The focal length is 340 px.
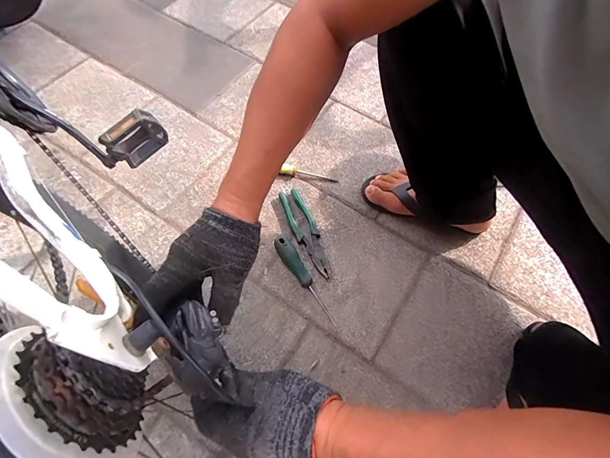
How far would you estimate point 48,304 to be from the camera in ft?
0.680

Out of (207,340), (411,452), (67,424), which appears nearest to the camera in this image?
(67,424)

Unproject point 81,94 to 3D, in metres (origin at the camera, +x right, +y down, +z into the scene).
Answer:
(-0.549, -0.331, 0.830)

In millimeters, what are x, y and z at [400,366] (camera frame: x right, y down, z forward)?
(165, 238, 589)

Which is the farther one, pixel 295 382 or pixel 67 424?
pixel 295 382

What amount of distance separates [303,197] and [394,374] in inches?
15.19

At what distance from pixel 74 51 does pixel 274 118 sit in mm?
838

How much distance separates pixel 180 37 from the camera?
934mm

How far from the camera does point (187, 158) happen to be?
0.764m

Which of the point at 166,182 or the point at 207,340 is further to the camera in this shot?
the point at 166,182

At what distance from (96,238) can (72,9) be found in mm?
867

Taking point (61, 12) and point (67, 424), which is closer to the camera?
point (67, 424)

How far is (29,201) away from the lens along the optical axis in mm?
327

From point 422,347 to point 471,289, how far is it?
156 millimetres

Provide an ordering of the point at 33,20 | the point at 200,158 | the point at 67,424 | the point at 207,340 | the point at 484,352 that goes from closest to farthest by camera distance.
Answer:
the point at 67,424 → the point at 207,340 → the point at 484,352 → the point at 200,158 → the point at 33,20

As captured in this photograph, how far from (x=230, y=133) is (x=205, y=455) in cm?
64.0

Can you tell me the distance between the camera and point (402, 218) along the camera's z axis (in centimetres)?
71.8

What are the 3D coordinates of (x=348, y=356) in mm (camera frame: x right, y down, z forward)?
(76, 223, 595)

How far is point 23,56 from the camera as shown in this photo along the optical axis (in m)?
0.880

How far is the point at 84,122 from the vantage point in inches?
31.20

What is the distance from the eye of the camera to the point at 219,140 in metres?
0.792

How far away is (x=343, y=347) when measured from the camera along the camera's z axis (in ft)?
1.972

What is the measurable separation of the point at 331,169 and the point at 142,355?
0.585 metres
